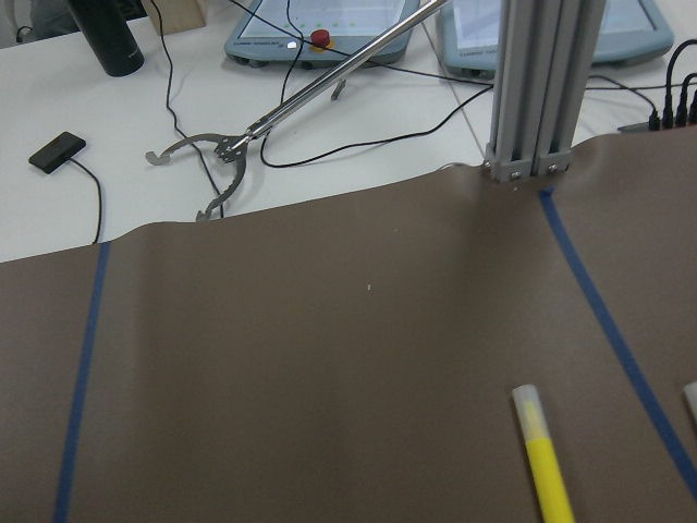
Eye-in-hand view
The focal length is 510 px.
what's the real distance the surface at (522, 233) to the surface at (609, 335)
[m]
0.104

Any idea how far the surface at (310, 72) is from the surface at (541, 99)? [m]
0.478

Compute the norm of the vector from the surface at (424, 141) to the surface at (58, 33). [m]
0.815

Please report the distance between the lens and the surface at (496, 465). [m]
0.315

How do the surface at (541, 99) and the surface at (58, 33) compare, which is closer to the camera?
surface at (541, 99)

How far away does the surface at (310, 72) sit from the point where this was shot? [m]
0.779

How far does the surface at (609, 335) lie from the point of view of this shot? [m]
0.353

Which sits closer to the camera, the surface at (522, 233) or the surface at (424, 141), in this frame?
surface at (522, 233)

